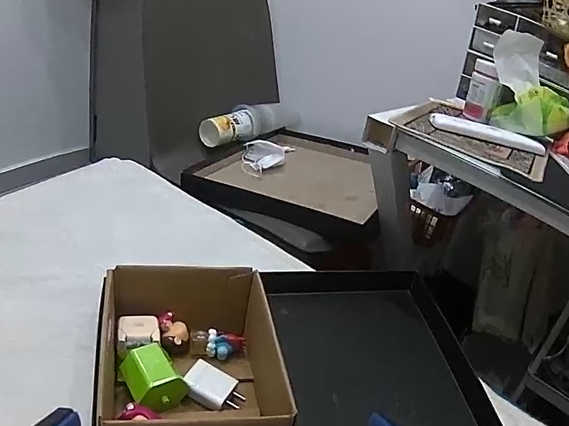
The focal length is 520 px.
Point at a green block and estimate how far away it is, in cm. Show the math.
Location: (152, 376)
Endpoints: (133, 348), (169, 410)
Size in the image = √((169 - 133)² + (410 - 348)²) = 72 px
Actual size ≈ 6.9 cm
Depth = focal length × actual size / size in the image = 520 × 6.9 / 72 = 49.8 cm
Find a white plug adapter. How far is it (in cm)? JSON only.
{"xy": [211, 384], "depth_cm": 51.3}
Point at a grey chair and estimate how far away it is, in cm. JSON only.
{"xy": [211, 67], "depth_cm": 111.3}
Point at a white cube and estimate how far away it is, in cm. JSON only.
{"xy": [136, 329], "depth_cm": 53.0}
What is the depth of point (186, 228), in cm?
80.5
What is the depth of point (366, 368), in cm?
59.3
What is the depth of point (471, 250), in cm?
107.8
